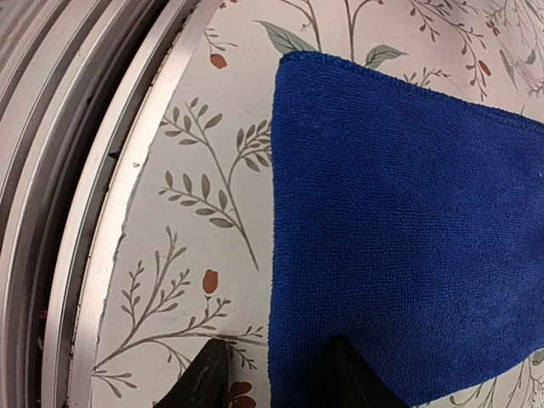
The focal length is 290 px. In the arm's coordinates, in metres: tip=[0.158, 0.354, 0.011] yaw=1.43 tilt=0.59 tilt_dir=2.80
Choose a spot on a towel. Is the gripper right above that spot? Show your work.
Towel: at (408, 230)
Spot straight below the gripper: (277, 350)
Error right in the image ≈ 0.049 m
Error up in the image ≈ 0.041 m
Image right, in the arm's axes = (cos(yaw), sin(yaw)) = (cos(1.43), sin(1.43)) = (0.140, 0.990)
Image up, in the arm's axes = (-sin(yaw), cos(yaw)) = (-0.990, 0.140)
Move = error right × image right + error up × image up = 0.049 × (0.140, 0.990) + 0.041 × (-0.990, 0.140) = (-0.034, 0.054) m
Goal = tip + move = (0.158, 0.354) + (-0.034, 0.054) = (0.124, 0.408) m
Distance to move = √((-0.034)² + 0.054²) = 0.064 m
Lined up (within 0.02 m)? 0.064 ≥ 0.02, so no
